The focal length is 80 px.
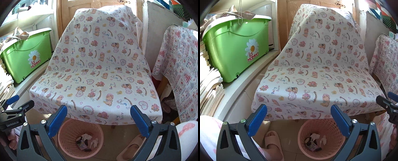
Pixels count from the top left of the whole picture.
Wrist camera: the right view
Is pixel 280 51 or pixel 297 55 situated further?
pixel 280 51

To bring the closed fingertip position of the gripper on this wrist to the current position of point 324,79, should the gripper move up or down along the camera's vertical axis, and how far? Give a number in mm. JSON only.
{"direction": "up", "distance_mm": 47}

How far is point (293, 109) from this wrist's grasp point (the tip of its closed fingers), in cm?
15.1

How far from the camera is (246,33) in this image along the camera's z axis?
22.7 cm

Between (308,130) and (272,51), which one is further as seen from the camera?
(272,51)

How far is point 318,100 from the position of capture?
0.671 ft

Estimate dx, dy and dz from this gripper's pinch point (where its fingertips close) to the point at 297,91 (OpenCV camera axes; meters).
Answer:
(-0.004, -0.007, 0.101)

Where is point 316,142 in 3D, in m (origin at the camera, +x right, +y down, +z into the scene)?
(0.130, 0.426, 0.407)

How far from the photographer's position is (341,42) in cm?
30.5

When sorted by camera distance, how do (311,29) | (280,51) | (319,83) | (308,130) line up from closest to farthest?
1. (319,83)
2. (311,29)
3. (308,130)
4. (280,51)

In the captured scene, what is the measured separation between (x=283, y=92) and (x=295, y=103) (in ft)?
0.16

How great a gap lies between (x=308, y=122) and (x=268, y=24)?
67.7 cm

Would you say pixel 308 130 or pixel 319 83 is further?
pixel 308 130

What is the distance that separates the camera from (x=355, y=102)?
0.612 feet

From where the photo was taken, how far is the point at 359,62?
34.8 cm

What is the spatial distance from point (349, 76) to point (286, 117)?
0.34 meters

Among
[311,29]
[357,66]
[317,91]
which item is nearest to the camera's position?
[317,91]

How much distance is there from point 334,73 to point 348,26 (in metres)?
0.26

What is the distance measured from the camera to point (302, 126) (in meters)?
0.33

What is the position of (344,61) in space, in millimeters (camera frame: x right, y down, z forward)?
(266, -120, 366)

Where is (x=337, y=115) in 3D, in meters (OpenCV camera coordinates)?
(0.049, 0.042, 0.081)

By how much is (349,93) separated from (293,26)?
1.739ft

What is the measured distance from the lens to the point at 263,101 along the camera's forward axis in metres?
0.26

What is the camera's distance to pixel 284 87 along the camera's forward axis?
24.5 cm

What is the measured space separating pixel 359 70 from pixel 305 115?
40.1cm

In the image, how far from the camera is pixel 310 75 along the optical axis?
29.6cm

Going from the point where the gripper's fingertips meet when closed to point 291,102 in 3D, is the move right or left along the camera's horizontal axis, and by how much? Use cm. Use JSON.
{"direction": "left", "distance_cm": 2.2}
